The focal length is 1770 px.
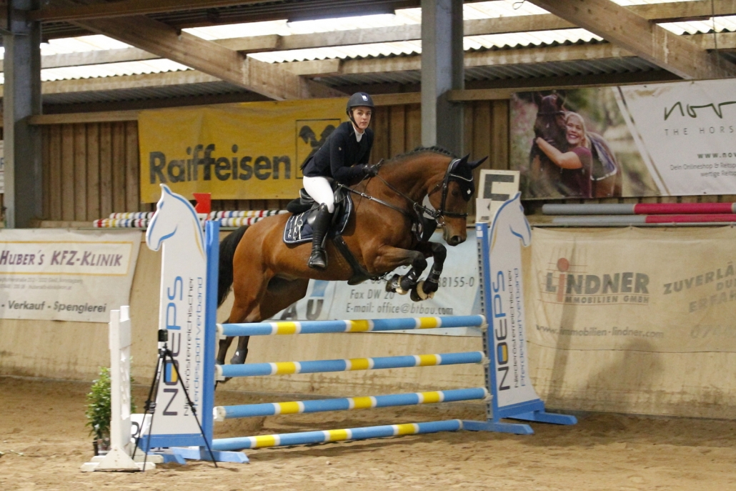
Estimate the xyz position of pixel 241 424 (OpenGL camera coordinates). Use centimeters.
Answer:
(-92, -129, -1277)

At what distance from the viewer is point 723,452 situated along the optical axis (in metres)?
10.3

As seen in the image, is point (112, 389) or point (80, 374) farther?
point (80, 374)

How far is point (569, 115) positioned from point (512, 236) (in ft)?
15.1

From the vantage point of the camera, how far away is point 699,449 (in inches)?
416

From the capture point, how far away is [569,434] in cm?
1167

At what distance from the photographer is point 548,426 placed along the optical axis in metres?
12.3

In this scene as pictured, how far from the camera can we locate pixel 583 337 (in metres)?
13.4

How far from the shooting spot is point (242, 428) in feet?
40.9

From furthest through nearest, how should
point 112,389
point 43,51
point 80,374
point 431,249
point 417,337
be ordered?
1. point 43,51
2. point 80,374
3. point 417,337
4. point 431,249
5. point 112,389

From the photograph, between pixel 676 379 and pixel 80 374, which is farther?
pixel 80 374

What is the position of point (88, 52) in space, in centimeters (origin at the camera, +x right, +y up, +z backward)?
(-394, 272, -2498)

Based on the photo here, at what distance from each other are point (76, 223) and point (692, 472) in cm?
1400

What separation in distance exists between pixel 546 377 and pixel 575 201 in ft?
12.6

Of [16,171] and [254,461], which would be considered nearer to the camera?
[254,461]

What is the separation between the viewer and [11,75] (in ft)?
68.7

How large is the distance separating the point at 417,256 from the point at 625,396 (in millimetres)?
2705

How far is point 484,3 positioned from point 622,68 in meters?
3.51

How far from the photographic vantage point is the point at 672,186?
51.7 feet

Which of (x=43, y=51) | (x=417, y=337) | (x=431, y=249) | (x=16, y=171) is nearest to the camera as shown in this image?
(x=431, y=249)

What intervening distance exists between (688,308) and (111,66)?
15.2 metres

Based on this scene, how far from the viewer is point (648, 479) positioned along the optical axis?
887 centimetres

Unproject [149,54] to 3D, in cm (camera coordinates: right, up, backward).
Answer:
(-299, 261, -2425)
